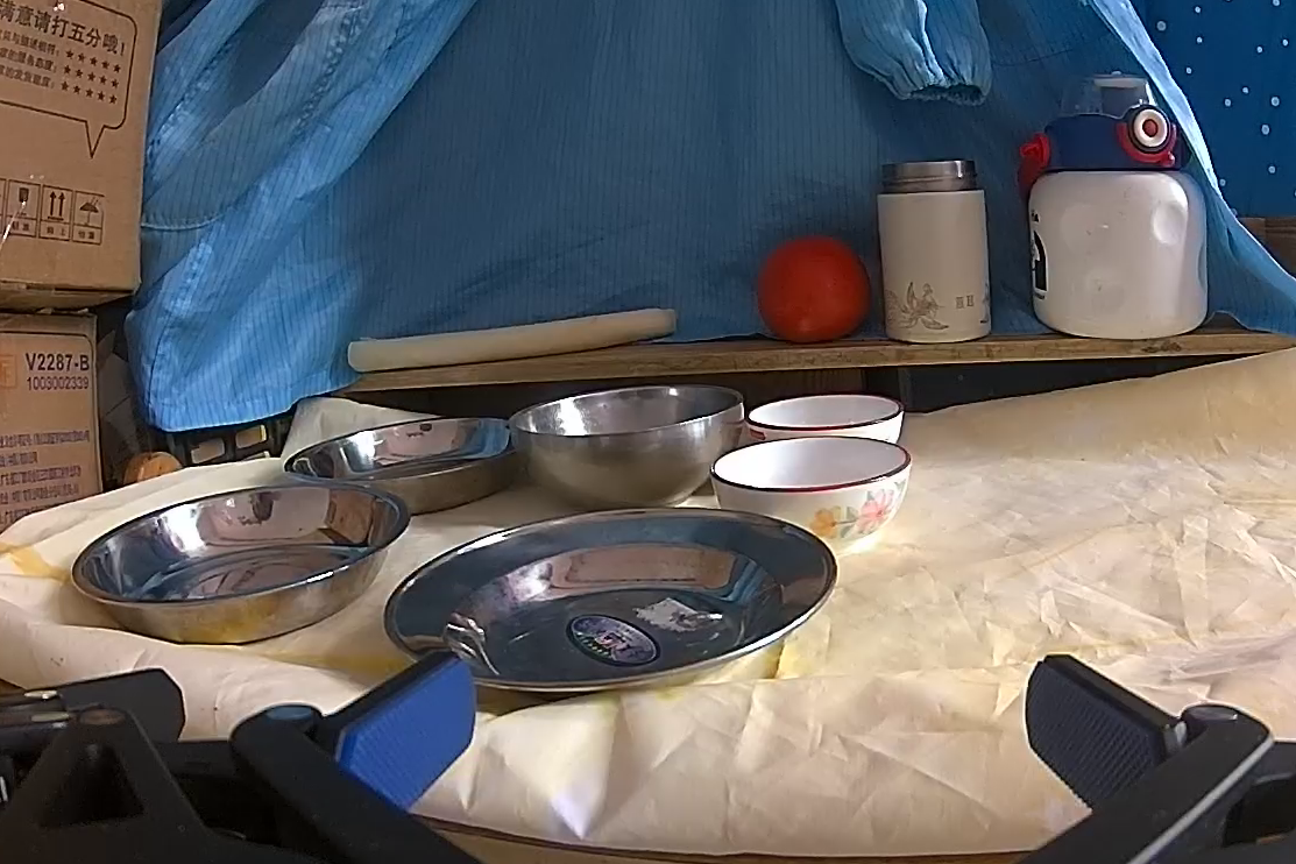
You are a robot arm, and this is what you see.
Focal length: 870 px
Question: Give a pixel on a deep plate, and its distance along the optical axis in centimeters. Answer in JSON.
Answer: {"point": [242, 542], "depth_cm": 37.9}

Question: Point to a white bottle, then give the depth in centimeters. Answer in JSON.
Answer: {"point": [1116, 233], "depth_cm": 45.6}

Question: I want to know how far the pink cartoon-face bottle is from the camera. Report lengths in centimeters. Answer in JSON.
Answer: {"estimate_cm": null}

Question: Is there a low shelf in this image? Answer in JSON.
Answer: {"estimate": true}

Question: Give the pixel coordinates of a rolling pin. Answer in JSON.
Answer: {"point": [514, 340]}

